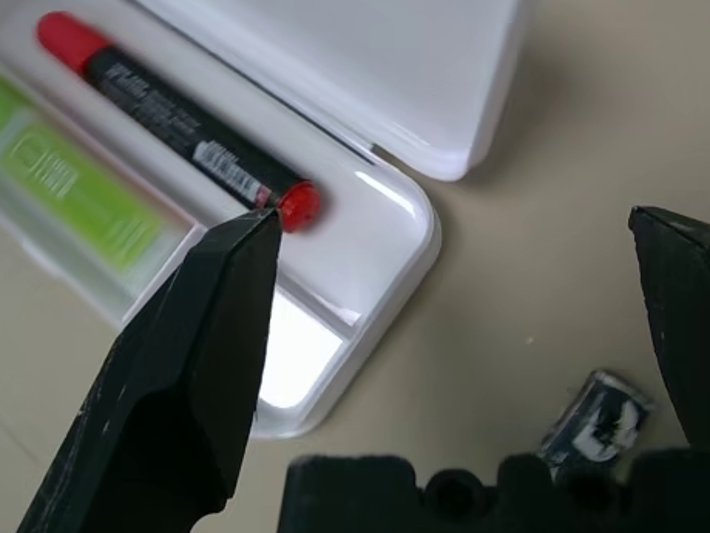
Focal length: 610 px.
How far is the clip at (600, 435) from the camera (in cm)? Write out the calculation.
True size ≈ 1.9 cm
Edge pixels: (566, 410), (624, 453)
Size in the image = √((624 − 566)² + (453 − 410)²) = 72 px
Depth = focal length × true size ÷ size in the image = 610 × 1.9 ÷ 72 = 16.1 cm
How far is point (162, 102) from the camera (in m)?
0.195
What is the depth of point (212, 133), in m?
0.189
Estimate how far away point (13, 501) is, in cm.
18.0
